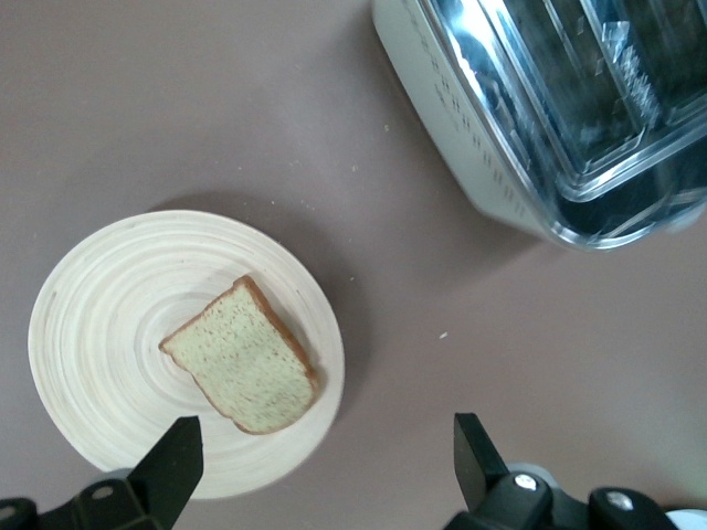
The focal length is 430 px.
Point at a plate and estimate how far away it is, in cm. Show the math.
Location: (148, 271)
Edges: (34, 306), (340, 395)
Span in pixels = sqrt((340 - 34)^2 + (395 - 306)^2) = 319 px
Physical span: about 29.9 cm
Distance from the camera = focal length * physical span / span in pixels = 430 * 29.9 / 319 = 40.3 cm
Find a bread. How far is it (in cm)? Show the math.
Location: (246, 361)
Edges: (203, 310), (293, 422)
Span in pixels = sqrt((293 - 203)^2 + (422 - 310)^2) = 144 px
Physical span: about 13.9 cm
Distance from the camera = focal length * physical span / span in pixels = 430 * 13.9 / 144 = 41.5 cm
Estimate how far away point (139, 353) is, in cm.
43.0
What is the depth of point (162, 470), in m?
0.119
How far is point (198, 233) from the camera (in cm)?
38.1
